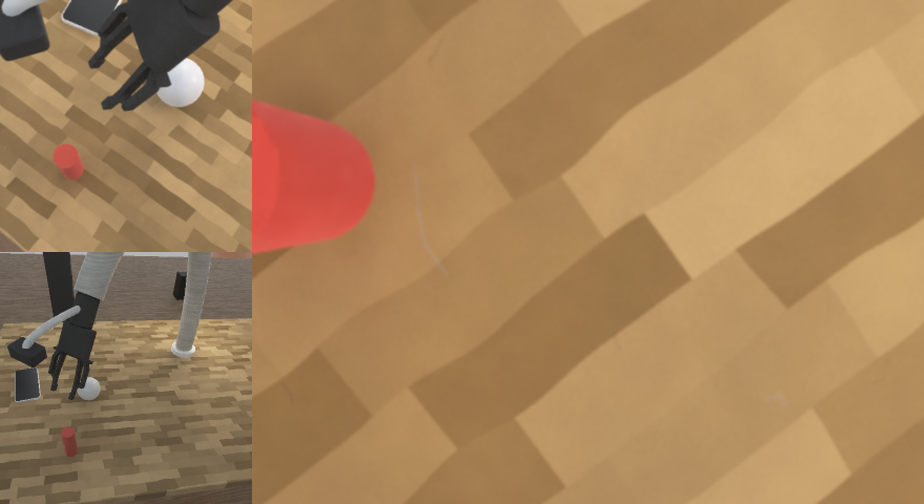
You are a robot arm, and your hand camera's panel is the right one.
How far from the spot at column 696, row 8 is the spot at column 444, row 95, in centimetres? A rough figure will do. Measured point to point, the spot at column 444, row 95 and the spot at column 696, row 8 are 6 cm apart.
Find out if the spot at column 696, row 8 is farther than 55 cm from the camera No.
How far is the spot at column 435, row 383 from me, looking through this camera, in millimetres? The camera is separated from the spot at column 435, row 383 by 252 mm.
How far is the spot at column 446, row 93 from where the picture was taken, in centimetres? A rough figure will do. The spot at column 446, row 93 has a depth from the camera of 25 cm.
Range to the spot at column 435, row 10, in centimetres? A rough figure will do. The spot at column 435, row 10 appears at a camera distance of 25 cm.
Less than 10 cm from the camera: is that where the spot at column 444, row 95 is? No.
